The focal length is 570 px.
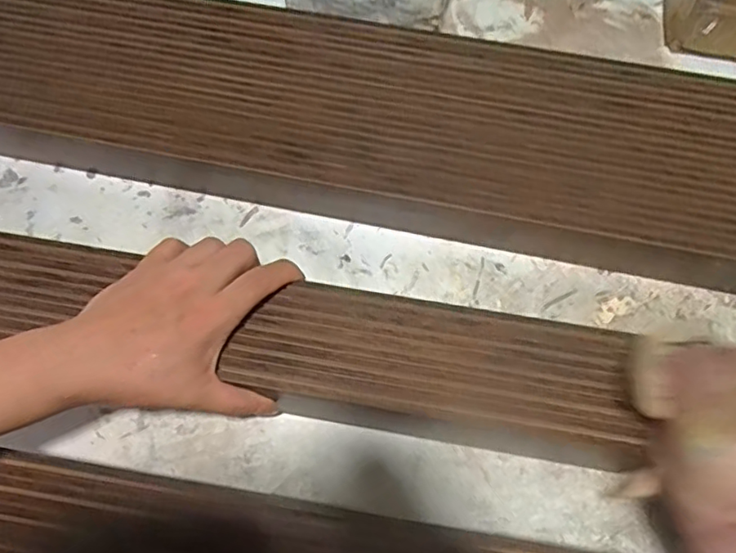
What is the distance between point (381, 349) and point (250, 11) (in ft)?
0.992

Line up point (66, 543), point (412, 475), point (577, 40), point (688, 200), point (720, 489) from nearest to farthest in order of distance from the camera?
point (720, 489), point (66, 543), point (412, 475), point (688, 200), point (577, 40)

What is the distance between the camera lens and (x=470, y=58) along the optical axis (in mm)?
455

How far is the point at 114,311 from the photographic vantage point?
0.327m

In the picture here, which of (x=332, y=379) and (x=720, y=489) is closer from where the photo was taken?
(x=720, y=489)

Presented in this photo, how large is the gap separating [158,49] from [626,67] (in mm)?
357

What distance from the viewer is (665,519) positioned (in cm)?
35.3

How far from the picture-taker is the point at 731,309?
422 millimetres

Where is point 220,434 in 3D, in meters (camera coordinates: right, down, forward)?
(-0.100, 0.108, 0.373)

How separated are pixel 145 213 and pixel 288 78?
15.2 centimetres

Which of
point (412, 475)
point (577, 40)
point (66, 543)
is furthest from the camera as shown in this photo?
point (577, 40)

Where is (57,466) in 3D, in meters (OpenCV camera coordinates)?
(-0.184, 0.113, 0.320)

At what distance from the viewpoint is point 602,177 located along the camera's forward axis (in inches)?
16.36

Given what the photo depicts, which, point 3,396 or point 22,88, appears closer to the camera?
point 3,396

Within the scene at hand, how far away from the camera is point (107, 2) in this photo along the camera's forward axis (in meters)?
0.486

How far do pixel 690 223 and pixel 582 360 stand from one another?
0.130 meters

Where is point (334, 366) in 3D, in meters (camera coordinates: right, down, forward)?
(-0.021, 0.057, 0.349)

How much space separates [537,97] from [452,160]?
0.273 feet

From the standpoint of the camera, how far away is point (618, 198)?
0.409 meters

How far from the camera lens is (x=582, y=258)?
432 mm

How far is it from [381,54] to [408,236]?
0.141m

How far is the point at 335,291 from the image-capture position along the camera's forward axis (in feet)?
1.225

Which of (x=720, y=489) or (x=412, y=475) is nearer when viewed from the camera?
(x=720, y=489)
